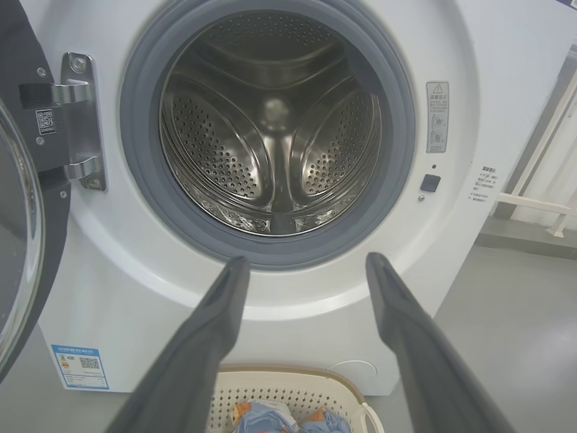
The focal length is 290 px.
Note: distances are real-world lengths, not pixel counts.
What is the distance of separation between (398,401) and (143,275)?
0.543m

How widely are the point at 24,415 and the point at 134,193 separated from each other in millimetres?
436

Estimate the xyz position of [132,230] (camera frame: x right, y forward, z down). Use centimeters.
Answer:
(-19.4, 38.5, 1.9)

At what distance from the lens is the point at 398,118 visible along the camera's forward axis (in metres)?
0.336

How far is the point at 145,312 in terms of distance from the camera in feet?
1.382

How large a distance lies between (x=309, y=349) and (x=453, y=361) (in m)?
0.459

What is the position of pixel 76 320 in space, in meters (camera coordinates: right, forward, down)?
(-0.298, 0.424, 0.147)

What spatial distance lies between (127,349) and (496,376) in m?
0.827

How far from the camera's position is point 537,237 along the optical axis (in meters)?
1.376

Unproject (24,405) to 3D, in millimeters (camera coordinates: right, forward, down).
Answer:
(-435, 482, 311)

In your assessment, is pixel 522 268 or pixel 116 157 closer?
pixel 116 157

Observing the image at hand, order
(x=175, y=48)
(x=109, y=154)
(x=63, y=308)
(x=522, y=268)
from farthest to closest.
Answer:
(x=522, y=268), (x=63, y=308), (x=109, y=154), (x=175, y=48)

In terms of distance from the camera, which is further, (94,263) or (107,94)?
(94,263)

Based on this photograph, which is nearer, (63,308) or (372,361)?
(63,308)

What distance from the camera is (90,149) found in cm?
33.3

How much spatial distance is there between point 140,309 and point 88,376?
0.614ft

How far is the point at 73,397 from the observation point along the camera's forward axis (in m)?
0.506

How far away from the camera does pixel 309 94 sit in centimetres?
65.5

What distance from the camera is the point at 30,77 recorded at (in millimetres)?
253

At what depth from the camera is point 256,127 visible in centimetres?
67.6

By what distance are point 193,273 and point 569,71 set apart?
1.659 metres

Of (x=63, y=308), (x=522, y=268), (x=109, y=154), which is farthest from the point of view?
(x=522, y=268)

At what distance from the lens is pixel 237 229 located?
17.17 inches
